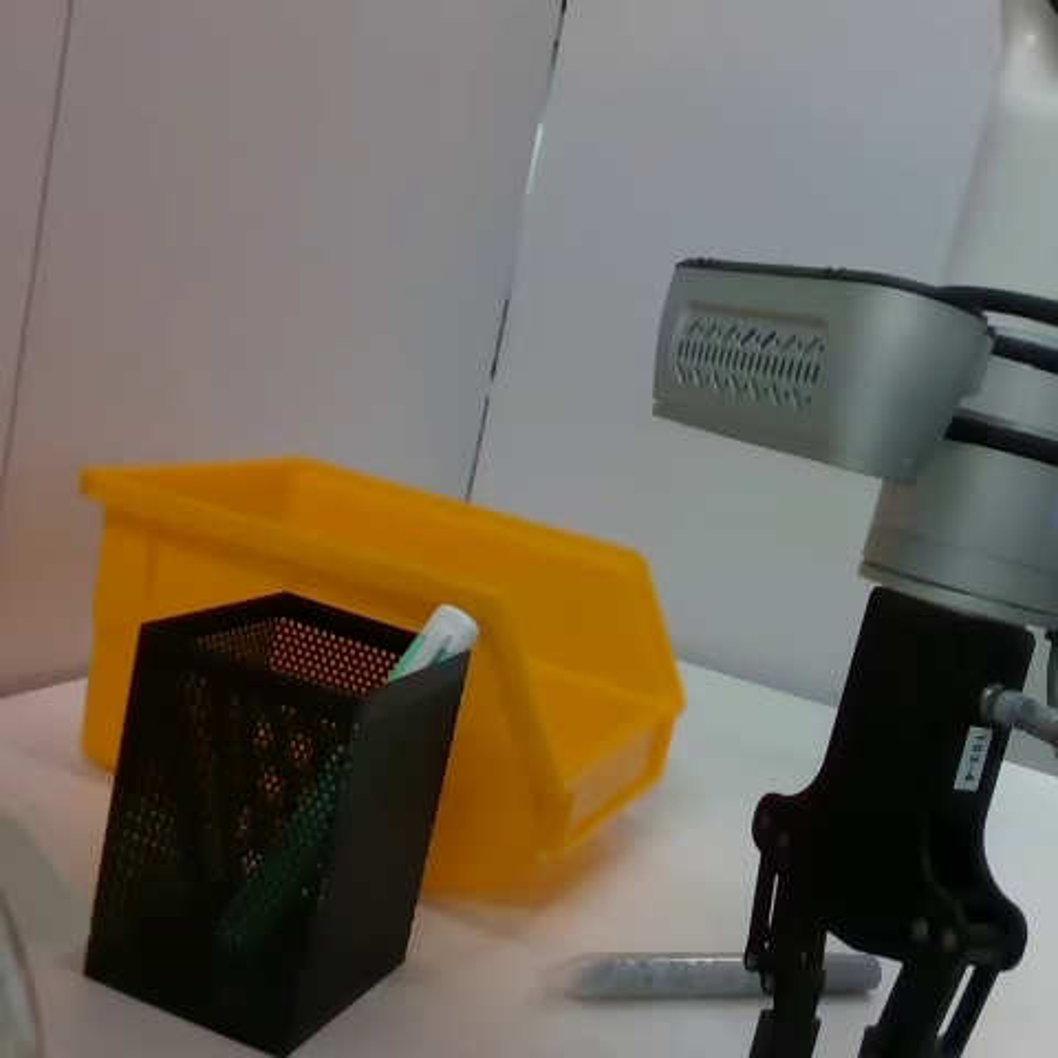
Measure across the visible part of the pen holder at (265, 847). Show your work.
Actual size ≈ 9.6 cm
Edges: (116, 778), (428, 846)
Size in the image = √((428 - 116)² + (846 - 778)²) = 319 px
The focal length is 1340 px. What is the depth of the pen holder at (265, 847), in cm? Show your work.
Depth = focal length · actual size / size in the image = 1340 · 9.6 / 319 = 40.3 cm
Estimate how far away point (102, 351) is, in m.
0.602
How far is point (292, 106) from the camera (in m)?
0.674
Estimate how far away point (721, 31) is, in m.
0.865
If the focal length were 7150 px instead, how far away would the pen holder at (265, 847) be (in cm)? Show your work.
Depth = focal length · actual size / size in the image = 7150 · 9.6 / 319 = 215.2 cm
